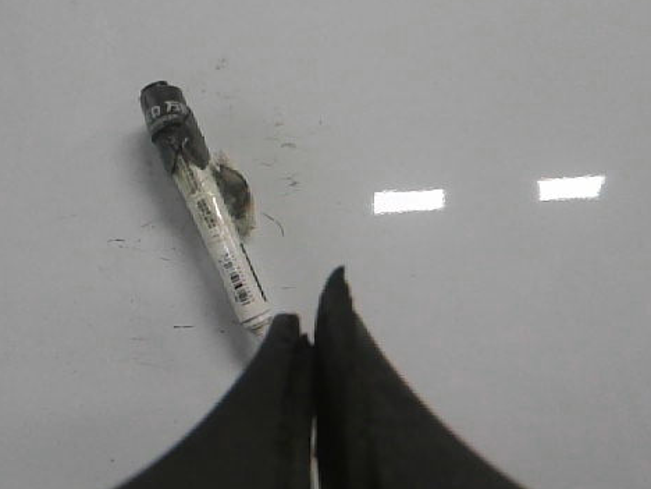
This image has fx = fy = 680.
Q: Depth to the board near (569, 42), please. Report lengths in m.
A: 0.325 m
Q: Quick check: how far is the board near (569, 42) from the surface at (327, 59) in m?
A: 0.116 m
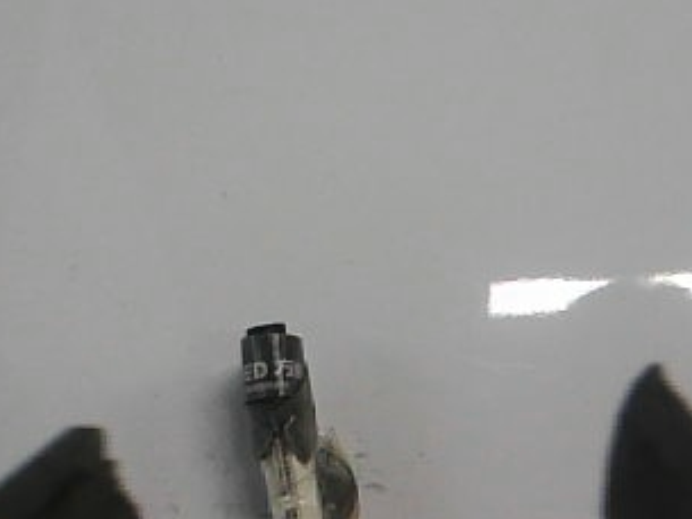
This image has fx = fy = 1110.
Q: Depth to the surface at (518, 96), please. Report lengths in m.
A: 0.380 m
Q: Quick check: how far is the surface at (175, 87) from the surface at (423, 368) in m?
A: 0.129 m
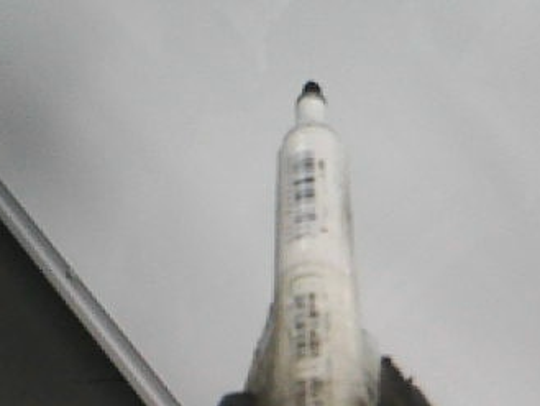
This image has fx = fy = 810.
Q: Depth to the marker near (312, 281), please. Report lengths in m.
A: 0.129 m
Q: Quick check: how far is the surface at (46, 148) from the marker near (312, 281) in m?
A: 0.359 m
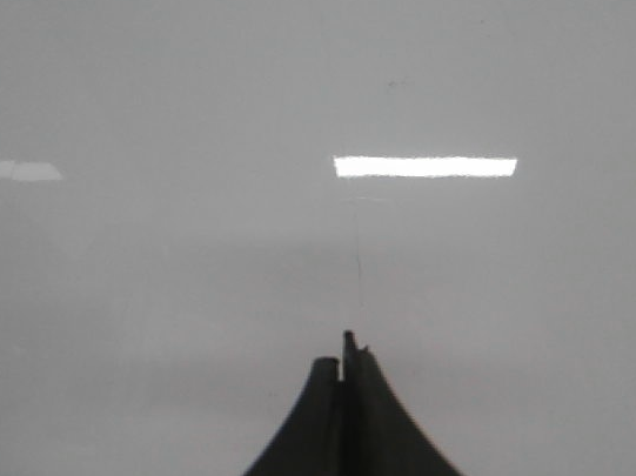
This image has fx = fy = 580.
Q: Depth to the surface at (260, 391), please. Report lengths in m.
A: 0.317 m
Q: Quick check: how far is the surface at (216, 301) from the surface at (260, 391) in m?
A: 0.055 m
